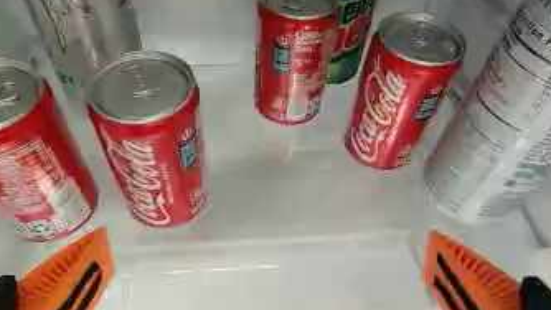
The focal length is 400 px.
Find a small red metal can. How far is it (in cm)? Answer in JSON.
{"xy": [414, 53], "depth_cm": 23.0}
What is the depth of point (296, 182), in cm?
29.5
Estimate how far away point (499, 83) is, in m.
0.202
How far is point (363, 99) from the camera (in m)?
0.269
